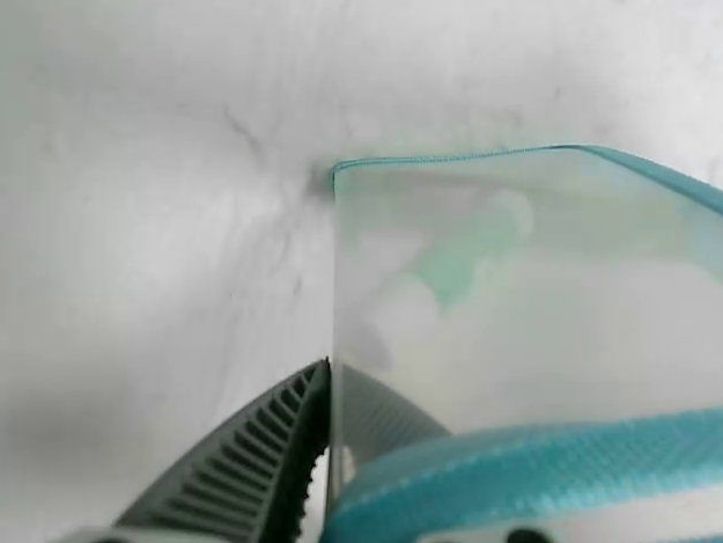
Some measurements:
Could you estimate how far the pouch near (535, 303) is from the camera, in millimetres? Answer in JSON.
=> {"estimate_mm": 250}
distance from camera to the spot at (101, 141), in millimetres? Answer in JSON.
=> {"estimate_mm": 253}
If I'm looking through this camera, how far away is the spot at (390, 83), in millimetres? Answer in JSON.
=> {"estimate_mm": 253}
